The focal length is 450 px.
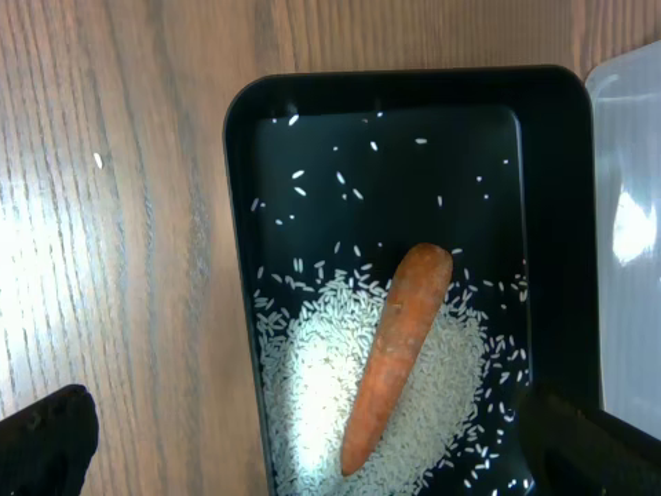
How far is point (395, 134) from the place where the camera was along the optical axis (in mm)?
243

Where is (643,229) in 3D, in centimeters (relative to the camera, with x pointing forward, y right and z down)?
(26.1, 17.5, -1.0)

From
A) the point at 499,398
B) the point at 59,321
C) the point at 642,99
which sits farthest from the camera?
the point at 499,398

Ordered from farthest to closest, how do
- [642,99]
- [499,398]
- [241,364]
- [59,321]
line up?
[499,398]
[642,99]
[241,364]
[59,321]

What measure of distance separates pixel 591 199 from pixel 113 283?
0.801ft

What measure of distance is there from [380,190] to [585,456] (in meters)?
0.184

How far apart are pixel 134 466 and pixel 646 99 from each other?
32.9 cm

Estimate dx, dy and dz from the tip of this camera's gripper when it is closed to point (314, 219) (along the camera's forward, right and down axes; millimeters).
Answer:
(138, -1, -49)

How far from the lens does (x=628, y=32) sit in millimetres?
294

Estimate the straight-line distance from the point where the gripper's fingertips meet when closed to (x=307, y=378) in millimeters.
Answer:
148

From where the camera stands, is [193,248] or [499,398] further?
[499,398]

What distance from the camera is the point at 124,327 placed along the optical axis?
0.211 m

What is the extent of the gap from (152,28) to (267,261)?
124mm

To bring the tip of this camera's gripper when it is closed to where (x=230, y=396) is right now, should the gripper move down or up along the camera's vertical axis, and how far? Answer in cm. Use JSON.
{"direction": "down", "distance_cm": 4.3}

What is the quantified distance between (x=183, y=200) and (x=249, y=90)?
0.065 m

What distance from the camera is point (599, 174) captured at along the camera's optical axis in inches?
11.15

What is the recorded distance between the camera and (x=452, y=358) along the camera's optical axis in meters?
0.267

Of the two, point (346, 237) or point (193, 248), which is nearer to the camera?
point (193, 248)

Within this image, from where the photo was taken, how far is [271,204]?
0.739 feet

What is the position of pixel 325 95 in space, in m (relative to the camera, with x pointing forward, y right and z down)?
(0.213, -0.003, -0.072)

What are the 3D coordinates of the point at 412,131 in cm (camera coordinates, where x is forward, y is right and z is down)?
(24.6, 4.4, -6.3)

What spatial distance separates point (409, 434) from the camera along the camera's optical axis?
262 mm

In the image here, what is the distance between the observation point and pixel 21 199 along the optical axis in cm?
19.2

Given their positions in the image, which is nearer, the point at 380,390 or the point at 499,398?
the point at 380,390

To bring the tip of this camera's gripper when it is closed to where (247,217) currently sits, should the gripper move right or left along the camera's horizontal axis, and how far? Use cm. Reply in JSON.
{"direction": "left", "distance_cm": 3.5}

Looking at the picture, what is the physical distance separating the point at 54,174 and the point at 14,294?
0.058 m

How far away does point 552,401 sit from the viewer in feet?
0.274
